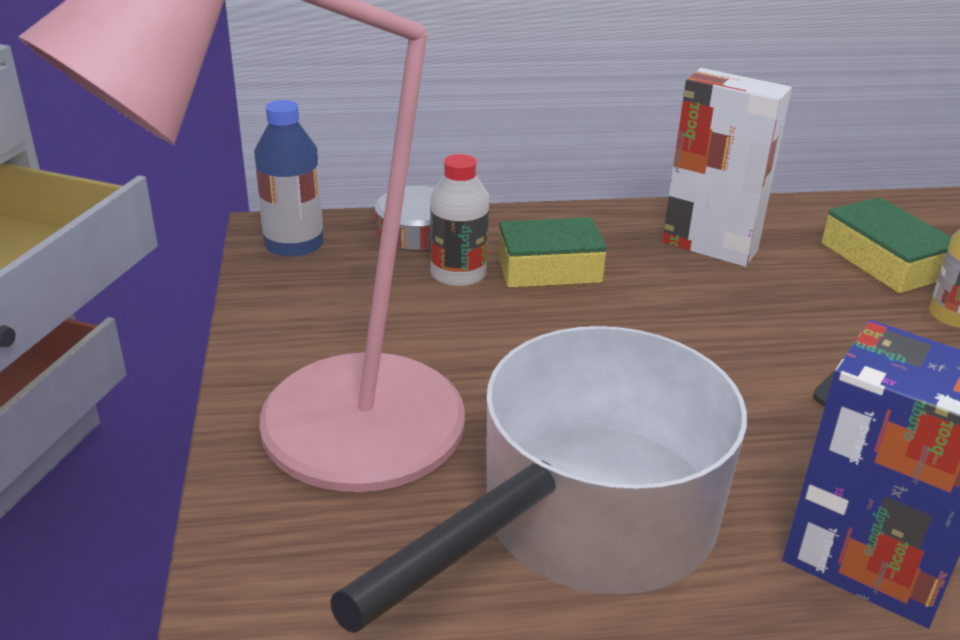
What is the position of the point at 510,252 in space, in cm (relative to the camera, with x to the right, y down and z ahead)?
(2.8, -6.3, 92.8)

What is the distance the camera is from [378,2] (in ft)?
4.048

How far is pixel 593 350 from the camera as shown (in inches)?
29.06

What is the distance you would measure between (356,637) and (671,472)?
263 mm

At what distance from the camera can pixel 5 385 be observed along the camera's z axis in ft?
5.458

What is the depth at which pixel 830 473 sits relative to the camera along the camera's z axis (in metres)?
0.617

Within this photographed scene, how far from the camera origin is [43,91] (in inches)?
124.32

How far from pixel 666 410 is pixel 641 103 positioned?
0.711m

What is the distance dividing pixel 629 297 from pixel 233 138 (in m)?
2.191

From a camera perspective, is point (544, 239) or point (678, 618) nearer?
point (678, 618)

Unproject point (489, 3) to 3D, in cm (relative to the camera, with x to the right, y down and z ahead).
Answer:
(1.2, -39.6, 125.2)

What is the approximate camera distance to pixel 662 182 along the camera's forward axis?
1.425 m

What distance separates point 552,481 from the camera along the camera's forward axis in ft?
1.973

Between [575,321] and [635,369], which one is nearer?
[635,369]

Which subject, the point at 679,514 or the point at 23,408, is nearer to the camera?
the point at 679,514

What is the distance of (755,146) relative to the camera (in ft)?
3.053

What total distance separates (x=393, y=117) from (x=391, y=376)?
0.607 meters
